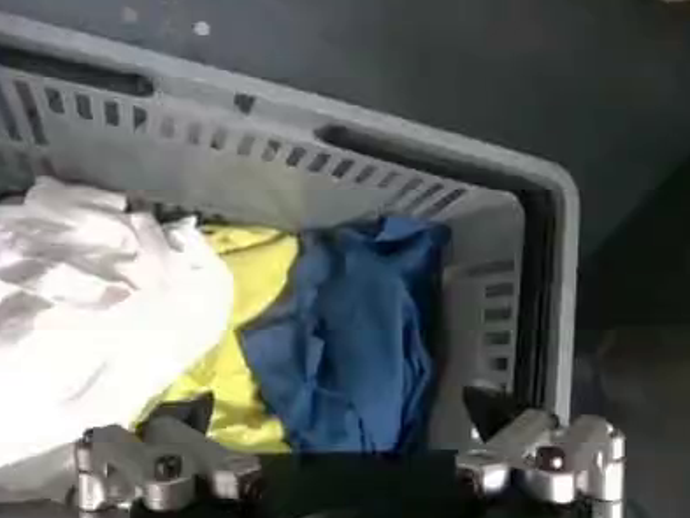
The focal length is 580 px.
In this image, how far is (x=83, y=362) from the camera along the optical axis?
37.5 centimetres

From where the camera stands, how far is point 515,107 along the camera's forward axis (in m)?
0.667

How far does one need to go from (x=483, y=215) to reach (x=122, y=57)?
252 mm

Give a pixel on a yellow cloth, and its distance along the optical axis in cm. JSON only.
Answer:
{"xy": [222, 357], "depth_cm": 44.1}

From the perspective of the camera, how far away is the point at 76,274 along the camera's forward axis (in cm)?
37.8

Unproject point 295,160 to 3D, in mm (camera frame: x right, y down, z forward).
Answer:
(-32, -63, 371)

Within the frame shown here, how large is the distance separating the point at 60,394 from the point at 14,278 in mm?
83

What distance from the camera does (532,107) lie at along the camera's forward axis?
2.216ft

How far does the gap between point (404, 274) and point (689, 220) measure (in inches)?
18.77

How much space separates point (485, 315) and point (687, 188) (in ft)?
1.541

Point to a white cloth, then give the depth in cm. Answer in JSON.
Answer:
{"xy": [64, 330], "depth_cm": 37.2}

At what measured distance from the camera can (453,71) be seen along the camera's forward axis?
0.646 metres

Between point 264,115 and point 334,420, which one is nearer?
point 264,115

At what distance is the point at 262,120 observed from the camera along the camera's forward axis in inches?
13.11

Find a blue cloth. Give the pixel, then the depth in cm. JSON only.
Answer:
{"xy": [353, 330], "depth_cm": 43.2}

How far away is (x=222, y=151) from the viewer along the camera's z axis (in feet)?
1.198

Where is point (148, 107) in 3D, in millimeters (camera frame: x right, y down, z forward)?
(-112, -85, 324)

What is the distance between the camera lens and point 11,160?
0.391m

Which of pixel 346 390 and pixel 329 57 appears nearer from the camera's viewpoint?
pixel 346 390

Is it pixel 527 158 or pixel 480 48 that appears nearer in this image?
pixel 527 158
